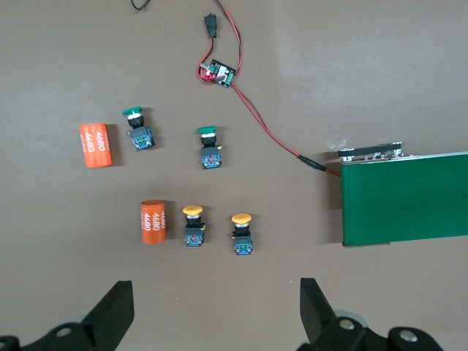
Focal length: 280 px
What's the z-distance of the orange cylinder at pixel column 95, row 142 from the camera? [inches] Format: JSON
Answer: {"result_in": 21}
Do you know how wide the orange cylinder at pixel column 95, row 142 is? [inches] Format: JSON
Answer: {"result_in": 2}
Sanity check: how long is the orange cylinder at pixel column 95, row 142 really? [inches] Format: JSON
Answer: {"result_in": 3}
